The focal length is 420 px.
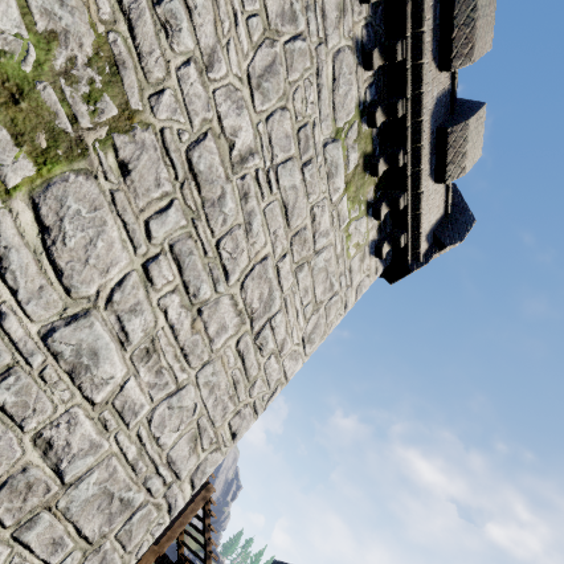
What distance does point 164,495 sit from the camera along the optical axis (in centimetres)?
617

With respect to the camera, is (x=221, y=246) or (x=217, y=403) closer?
(x=221, y=246)

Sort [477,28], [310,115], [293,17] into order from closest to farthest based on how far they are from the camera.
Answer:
[293,17], [310,115], [477,28]

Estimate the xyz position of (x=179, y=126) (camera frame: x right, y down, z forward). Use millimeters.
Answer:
(-1144, -1745, 4682)

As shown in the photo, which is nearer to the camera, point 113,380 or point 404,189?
point 113,380

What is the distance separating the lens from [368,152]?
8155mm

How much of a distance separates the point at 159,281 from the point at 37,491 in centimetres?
253

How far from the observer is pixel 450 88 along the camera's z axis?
9.28 meters

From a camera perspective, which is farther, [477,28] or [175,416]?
[477,28]

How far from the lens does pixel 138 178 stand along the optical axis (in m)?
4.47

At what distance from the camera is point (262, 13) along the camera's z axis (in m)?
5.17

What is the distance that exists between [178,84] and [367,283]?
6.39 meters

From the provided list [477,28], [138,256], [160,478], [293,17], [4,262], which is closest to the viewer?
[4,262]

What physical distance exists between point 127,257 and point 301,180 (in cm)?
317

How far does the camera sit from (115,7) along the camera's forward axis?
12.5 feet

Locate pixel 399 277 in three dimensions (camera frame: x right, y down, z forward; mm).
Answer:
(2955, -137, 10646)

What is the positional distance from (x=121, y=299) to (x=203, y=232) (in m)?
1.32

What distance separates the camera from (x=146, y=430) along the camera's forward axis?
18.2 ft

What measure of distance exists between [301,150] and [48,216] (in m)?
3.86

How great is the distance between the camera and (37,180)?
372cm

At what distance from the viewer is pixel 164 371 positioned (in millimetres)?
5517

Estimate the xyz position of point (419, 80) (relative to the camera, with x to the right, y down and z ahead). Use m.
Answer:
(2.62, -3.87, 7.94)

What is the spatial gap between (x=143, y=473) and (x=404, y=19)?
823 centimetres
